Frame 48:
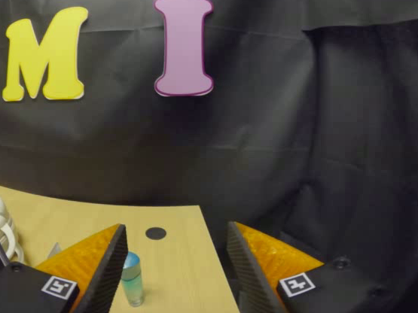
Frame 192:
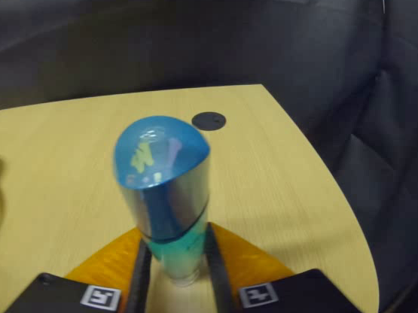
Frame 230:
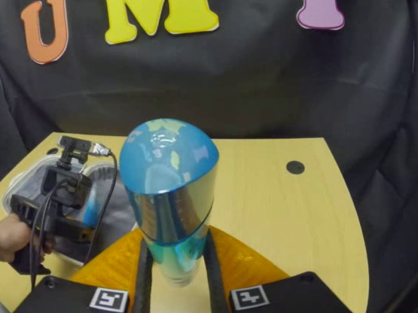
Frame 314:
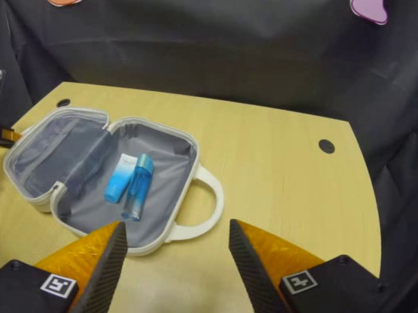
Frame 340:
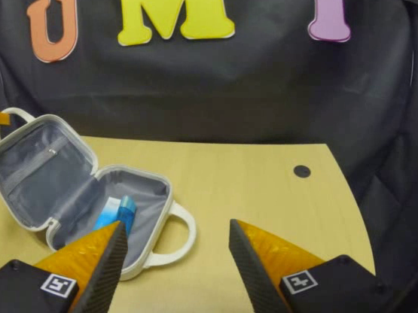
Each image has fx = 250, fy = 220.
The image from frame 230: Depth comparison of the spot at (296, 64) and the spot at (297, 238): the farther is the spot at (296, 64).
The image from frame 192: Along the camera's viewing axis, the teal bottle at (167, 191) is 7.3 cm out.
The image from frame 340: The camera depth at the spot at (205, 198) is 59.8 cm.
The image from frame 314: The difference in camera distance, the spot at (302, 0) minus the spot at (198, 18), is -10.8 cm.
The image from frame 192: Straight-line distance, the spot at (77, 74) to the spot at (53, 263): 46.5 cm.
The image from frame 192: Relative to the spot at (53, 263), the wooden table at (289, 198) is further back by 7.7 cm.
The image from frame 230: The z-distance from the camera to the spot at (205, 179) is 8.0 cm.
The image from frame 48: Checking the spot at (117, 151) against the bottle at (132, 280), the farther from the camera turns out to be the spot at (117, 151).
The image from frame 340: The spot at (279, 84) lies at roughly 65.5 cm from the camera.
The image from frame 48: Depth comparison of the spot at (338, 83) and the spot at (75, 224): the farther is the spot at (338, 83).
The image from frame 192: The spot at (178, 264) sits 12.2 cm from the camera.
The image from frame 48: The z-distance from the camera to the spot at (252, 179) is 80.4 cm.
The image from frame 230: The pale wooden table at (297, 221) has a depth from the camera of 49.5 cm.
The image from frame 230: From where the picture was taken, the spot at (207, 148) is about 8.2 cm away.
